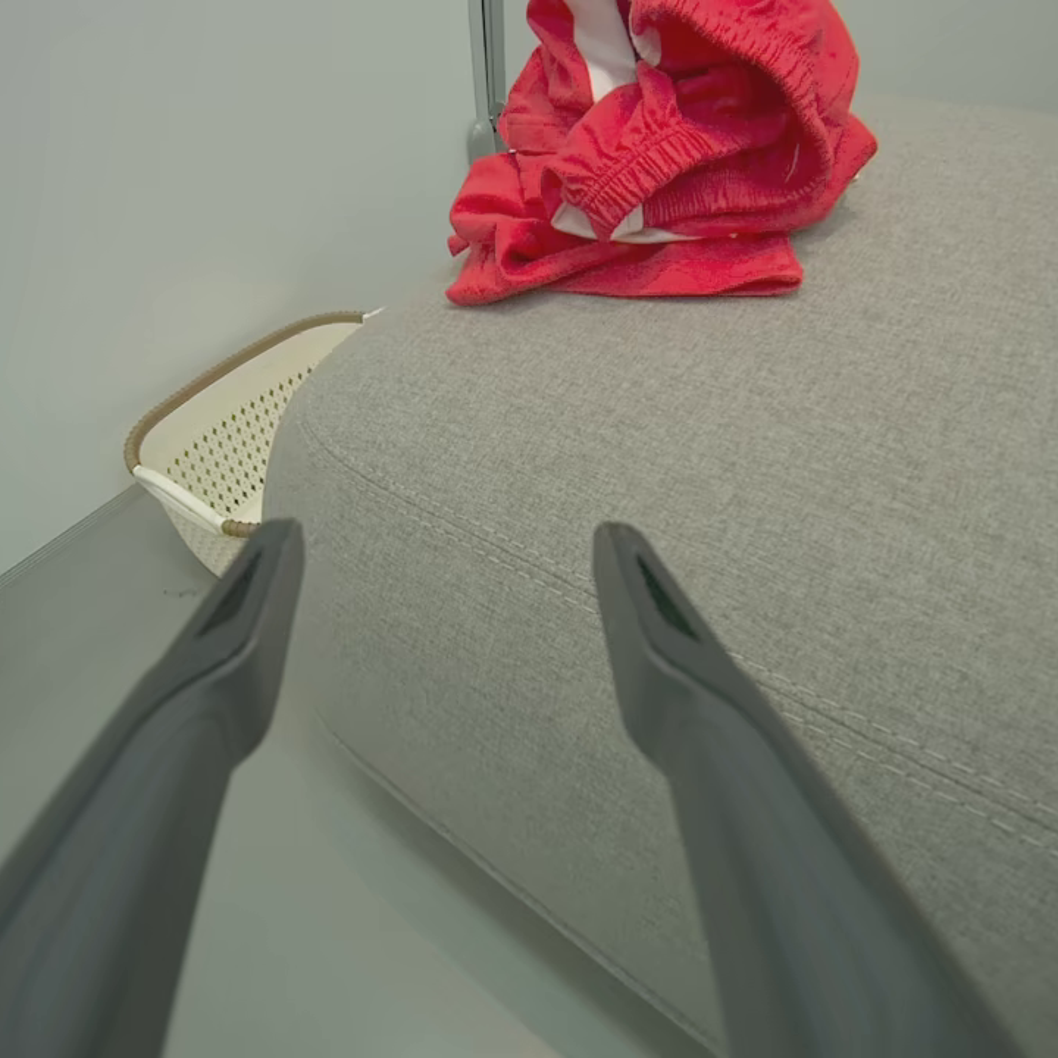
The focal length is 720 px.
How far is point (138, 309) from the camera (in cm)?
64.2
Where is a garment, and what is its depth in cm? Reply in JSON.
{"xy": [691, 141], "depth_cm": 27.8}
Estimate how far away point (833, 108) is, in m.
0.282
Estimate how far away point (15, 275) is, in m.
0.554
